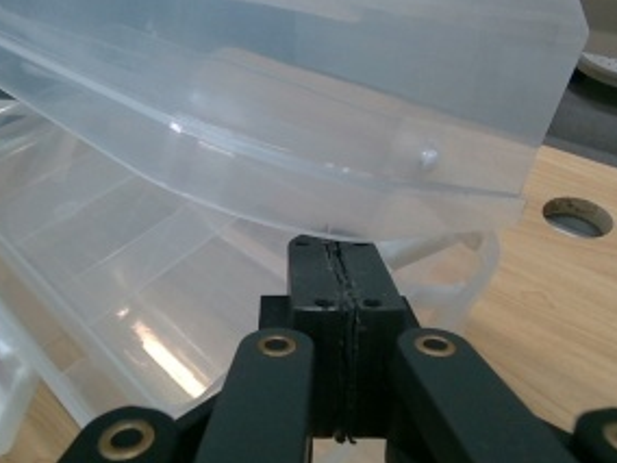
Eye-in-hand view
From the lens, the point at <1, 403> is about 0.199 m away.
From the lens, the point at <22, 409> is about 0.202 m away.
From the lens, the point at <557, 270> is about 0.336 m away.
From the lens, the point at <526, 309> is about 0.312 m away.
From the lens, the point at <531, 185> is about 0.409 m away.
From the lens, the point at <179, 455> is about 0.057 m away.
